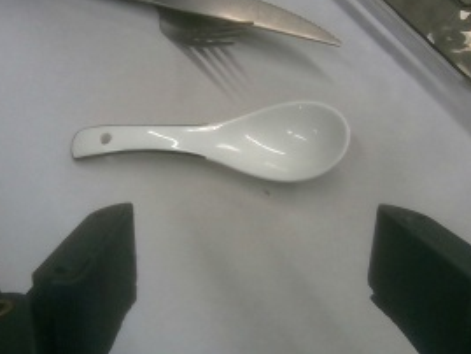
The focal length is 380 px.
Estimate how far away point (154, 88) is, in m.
0.208
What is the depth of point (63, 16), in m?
0.221
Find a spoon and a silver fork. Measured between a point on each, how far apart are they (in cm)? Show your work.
Spoon: pixel (282, 144), depth: about 19.7 cm
Silver fork: pixel (189, 30), depth: about 22.0 cm
Offset in the image plane: about 8.5 cm
Depth offset = 22.0 - 19.7 = 2.3 cm
Distance = sqrt(offset in the image plane^2 + depth offset^2) = sqrt(8.5^2 + 2.3^2) = 8.8 cm
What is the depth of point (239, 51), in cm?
21.7
